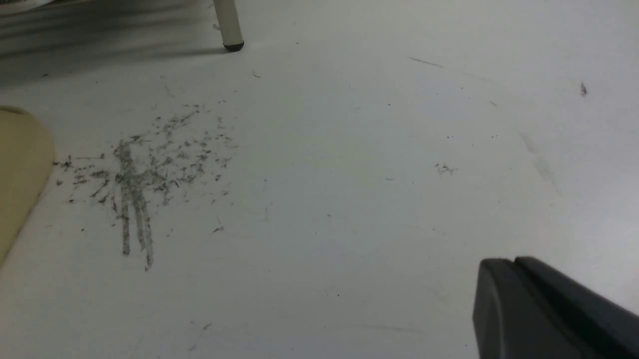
> What's the z-distance of the point at (x=603, y=76) from the camera? Tell me briefly.
0.395m, roughly.
> Is it the case that the rack leg at (x=228, y=24) is closer to the camera than the point at (x=342, y=251)?
No
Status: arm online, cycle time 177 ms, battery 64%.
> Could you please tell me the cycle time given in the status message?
The cycle time is 177 ms.
> How much distance separates the camera from the point at (x=627, y=271)? Tell me briefly.
Roughly 0.254m.
> please estimate depth for the point at (x=369, y=267)
Tell me briefly.
About 0.271m.
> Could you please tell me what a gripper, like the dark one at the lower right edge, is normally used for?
Picking up and holding things
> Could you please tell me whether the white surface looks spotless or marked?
Marked with dark scuffs
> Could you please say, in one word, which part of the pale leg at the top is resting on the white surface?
Foot
